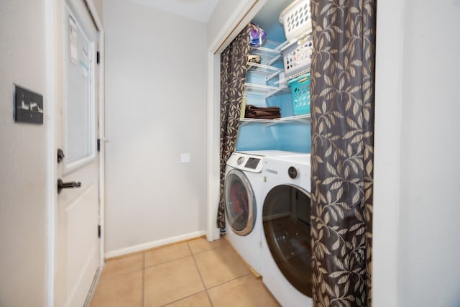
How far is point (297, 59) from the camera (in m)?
1.461
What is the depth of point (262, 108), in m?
1.916
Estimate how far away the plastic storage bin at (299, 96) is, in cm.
151.7
